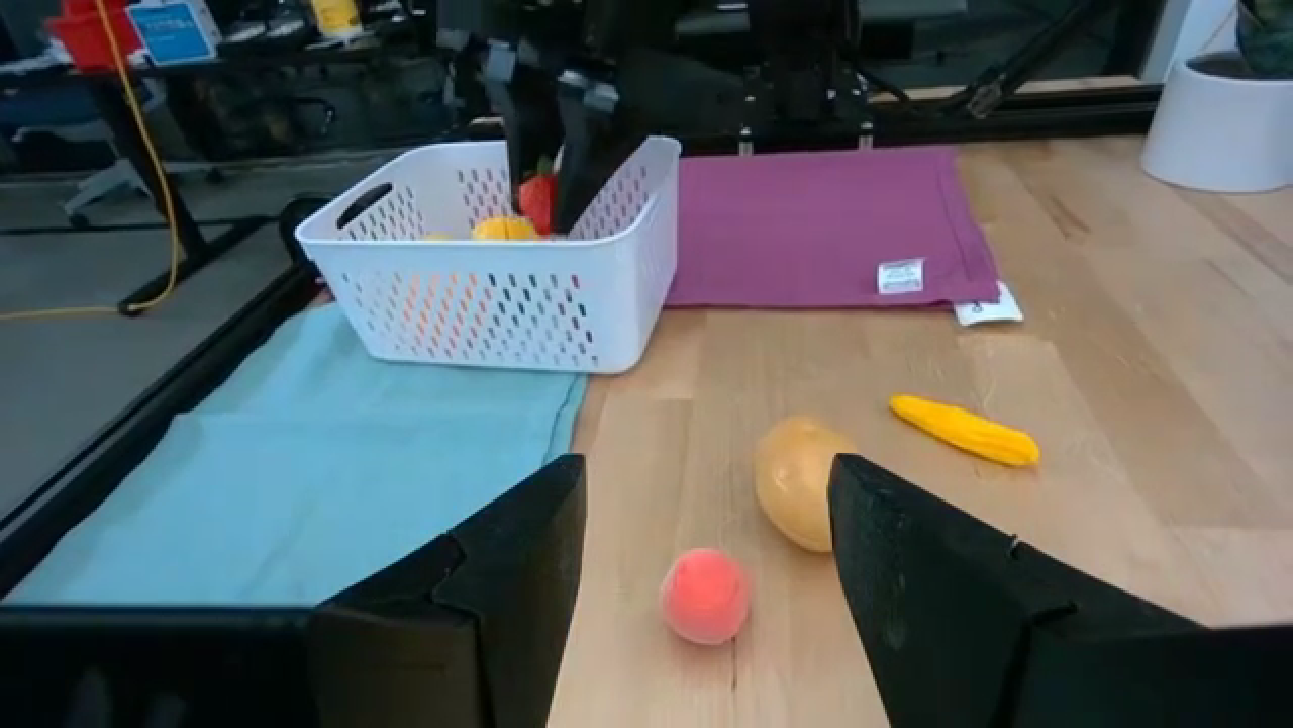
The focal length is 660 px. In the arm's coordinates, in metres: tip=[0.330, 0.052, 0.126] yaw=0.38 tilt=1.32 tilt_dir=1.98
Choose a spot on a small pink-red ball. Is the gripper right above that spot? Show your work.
Small pink-red ball: at (706, 595)
Going straight down, the gripper lands: below the picture
Error right in the picture ≈ -0.004 m
Error up in the picture ≈ 0.058 m
Picture right, in the arm's axes = (cos(yaw), sin(yaw)) = (cos(0.38), sin(0.38)) = (0.929, 0.371)
Picture up, in the arm's axes = (-sin(yaw), cos(yaw)) = (-0.371, 0.929)
Move = error right · picture right + error up · picture up = -0.004 · (0.929, 0.371) + 0.058 · (-0.371, 0.929) = (-0.025, 0.052) m
Goal = tip + move = (0.330, 0.052) + (-0.025, 0.052) = (0.305, 0.104) m
Length of the move = √((-0.025)² + 0.052²) = 0.058 m
Lined up (within 0.02 m)? 0.058 ≥ 0.02, so no
